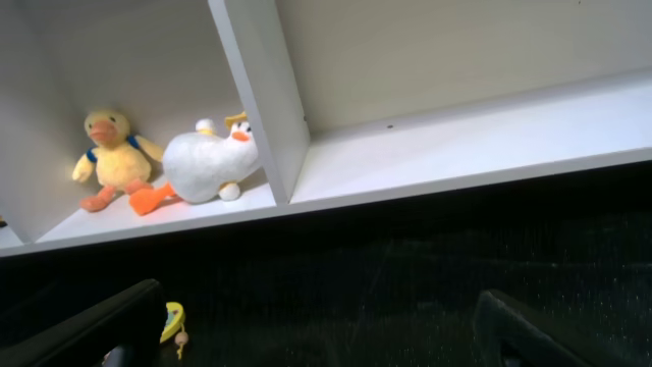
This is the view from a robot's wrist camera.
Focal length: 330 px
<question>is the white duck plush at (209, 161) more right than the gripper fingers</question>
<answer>Nope</answer>
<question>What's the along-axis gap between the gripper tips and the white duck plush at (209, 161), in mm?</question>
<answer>The white duck plush at (209, 161) is 237 millimeters ahead.</answer>
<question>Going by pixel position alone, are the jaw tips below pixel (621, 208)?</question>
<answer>Yep.</answer>
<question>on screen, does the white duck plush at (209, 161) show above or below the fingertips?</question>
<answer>In the picture, the white duck plush at (209, 161) is above the fingertips.</answer>
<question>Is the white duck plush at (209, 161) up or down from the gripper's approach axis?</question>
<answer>For pointing at the white duck plush at (209, 161), the required vertical shift in the gripper frame is down.</answer>
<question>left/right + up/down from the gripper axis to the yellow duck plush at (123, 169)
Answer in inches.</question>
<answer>The in-plane displacement from the gripper axis to the yellow duck plush at (123, 169) amounts to 10.5 inches left and 4.4 inches down.</answer>
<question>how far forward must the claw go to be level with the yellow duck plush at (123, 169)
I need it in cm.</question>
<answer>Approx. 31.3 centimeters.</answer>
